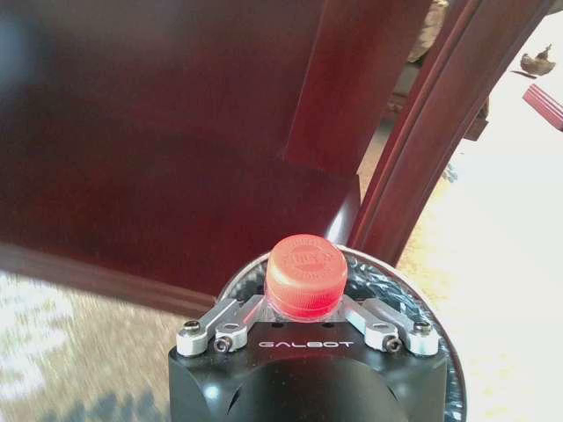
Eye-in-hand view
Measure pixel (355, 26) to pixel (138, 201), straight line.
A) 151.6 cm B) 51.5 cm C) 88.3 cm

B

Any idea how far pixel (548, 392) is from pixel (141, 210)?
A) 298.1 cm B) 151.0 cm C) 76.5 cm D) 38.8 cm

C

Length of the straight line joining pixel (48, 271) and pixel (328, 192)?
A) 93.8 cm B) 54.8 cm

B

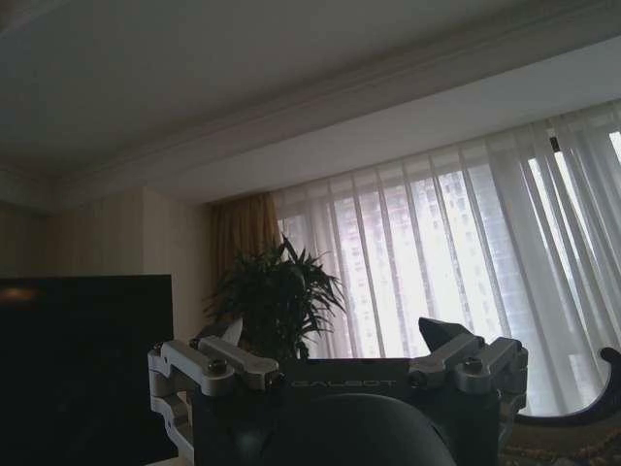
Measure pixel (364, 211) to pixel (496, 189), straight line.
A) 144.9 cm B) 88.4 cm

B

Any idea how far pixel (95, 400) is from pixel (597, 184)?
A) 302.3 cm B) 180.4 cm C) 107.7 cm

A

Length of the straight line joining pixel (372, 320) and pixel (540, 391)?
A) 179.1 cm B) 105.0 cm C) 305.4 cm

B

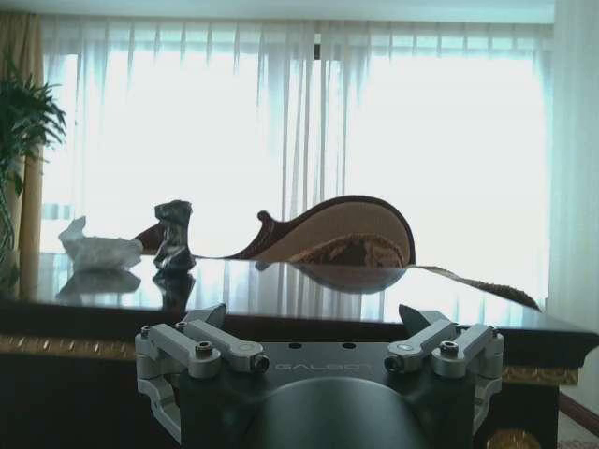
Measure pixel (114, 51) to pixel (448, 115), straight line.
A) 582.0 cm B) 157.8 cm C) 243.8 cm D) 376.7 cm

C

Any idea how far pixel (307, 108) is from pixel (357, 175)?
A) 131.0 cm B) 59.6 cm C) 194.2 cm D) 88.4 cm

B

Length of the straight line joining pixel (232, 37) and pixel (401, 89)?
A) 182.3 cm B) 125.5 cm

B

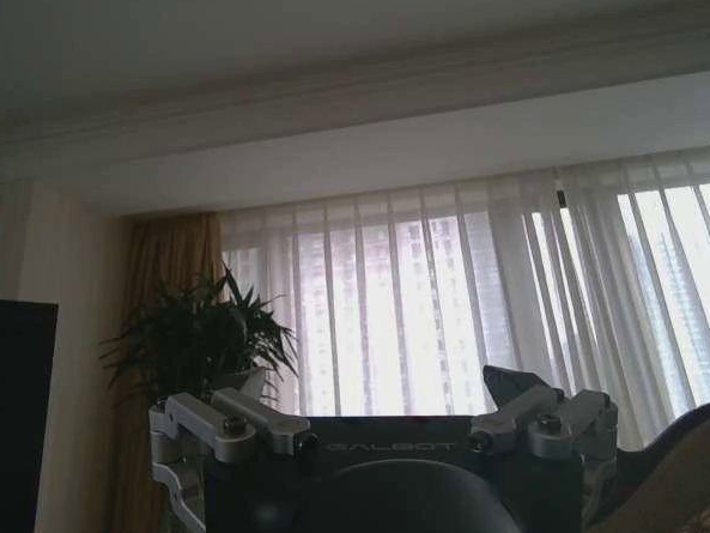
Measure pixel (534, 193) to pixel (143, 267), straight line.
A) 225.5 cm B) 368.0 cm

A

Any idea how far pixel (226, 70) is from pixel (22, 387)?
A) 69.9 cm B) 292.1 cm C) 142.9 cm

C

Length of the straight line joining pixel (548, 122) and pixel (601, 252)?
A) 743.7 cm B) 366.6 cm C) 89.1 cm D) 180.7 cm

C

